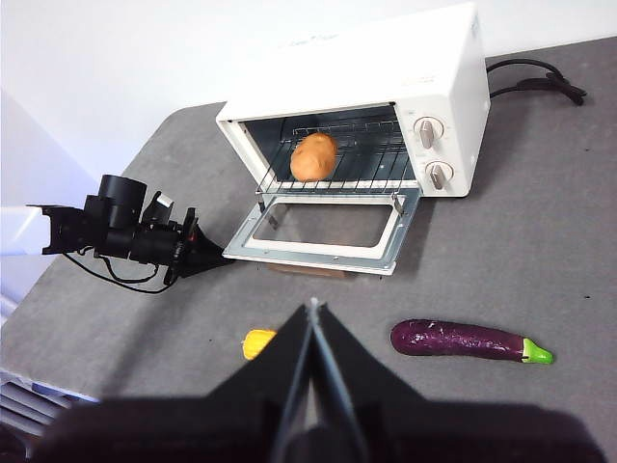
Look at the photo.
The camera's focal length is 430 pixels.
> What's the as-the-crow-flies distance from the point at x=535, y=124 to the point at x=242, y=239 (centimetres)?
50.4 centimetres
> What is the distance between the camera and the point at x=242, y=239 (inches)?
28.0 inches
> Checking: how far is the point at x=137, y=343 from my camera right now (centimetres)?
70.9 centimetres
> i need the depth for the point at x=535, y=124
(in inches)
27.4 inches
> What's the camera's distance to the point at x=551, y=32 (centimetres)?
78.8 centimetres
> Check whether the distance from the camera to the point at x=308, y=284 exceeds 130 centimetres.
No
